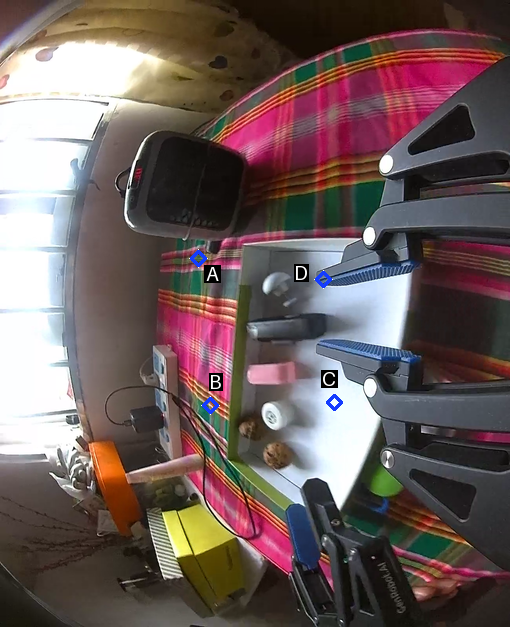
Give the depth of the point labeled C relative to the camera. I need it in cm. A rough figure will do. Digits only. 19
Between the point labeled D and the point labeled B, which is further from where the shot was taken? point labeled B
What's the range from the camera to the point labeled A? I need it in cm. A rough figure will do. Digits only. 35
